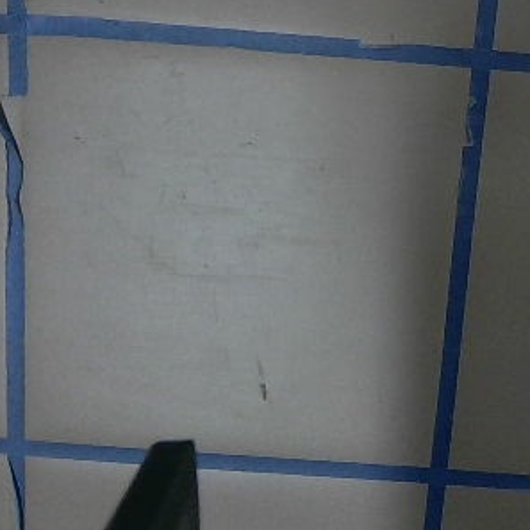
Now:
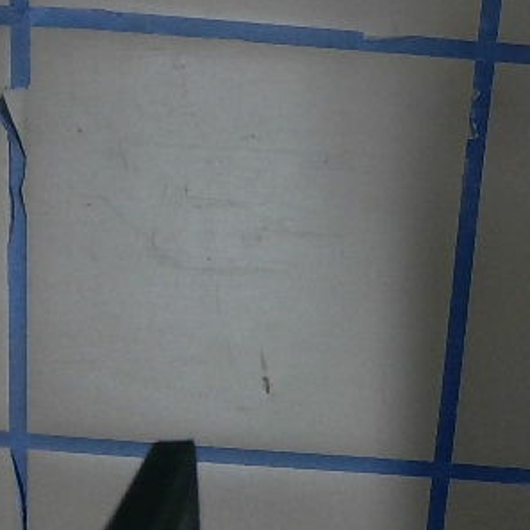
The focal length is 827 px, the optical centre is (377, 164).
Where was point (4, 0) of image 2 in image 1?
[2, 9]
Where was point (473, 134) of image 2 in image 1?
[469, 142]
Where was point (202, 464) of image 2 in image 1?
[200, 468]
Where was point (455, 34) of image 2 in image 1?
[452, 42]
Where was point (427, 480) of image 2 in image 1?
[423, 486]
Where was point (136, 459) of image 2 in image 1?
[134, 464]
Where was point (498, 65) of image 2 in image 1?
[494, 72]
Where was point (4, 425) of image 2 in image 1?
[2, 432]
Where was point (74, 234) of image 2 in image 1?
[71, 241]
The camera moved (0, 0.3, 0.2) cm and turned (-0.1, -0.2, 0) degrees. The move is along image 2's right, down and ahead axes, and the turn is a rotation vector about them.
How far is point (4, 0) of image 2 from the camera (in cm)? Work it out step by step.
Same point in image 1: (2, 9)
Lens distortion: small
Without the rotation = (2, 9) rotated by (0.1, 0.2, 0) degrees = (5, 8)
Shift in y = 8 - 0 = 8 px, too small to triangulate
Depth by eye ≈ 42.1 cm
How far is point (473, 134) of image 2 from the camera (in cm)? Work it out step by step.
Same point in image 1: (469, 142)
Lens distortion: small
Without the rotation = (469, 142) rotated by (0.1, 0.2, 0) degrees = (472, 141)
Shift in y = 141 - 134 = 7 px, too small to triangulate
Depth by eye ≈ 43.6 cm
